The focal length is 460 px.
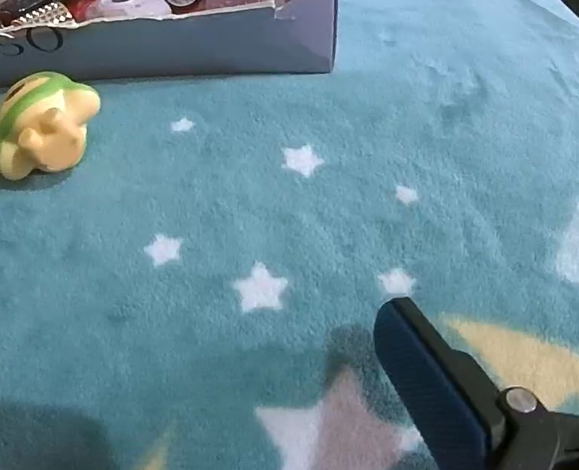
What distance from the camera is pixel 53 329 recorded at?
123 millimetres

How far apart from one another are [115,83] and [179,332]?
13.5 centimetres

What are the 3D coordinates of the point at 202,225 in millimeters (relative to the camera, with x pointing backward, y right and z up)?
(-152, -29, 3)

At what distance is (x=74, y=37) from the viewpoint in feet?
0.57

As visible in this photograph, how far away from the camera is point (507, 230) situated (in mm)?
155

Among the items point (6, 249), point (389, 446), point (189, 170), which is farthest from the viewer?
point (189, 170)

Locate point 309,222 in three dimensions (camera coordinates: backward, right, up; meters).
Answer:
(-0.155, 0.007, 0.004)

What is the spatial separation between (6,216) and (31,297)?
0.04m

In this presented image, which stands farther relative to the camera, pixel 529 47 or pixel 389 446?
pixel 529 47

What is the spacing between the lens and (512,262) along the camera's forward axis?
0.15 metres

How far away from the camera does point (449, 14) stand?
0.27m

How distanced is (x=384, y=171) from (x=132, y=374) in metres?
0.11

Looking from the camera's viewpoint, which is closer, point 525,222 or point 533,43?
point 525,222

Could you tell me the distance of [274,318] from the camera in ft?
0.43

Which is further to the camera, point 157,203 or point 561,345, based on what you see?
point 157,203

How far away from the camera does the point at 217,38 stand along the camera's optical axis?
0.609 feet

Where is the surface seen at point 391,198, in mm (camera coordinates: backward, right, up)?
(-163, 37, 12)

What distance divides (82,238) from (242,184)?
5.9 cm

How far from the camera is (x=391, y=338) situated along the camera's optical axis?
0.11 m

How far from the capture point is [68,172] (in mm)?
164

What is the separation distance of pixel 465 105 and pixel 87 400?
19.5 cm

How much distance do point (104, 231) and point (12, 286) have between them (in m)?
0.04

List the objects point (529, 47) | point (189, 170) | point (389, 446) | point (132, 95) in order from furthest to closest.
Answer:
point (529, 47), point (132, 95), point (189, 170), point (389, 446)
